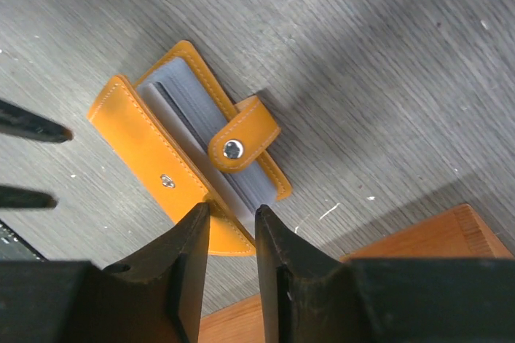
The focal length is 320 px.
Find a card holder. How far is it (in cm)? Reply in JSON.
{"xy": [166, 156], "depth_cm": 14.3}
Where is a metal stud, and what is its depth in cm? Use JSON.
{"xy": [232, 149], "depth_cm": 14.9}
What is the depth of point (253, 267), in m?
0.228
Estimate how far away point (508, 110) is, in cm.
13.3
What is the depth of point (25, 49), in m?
0.197
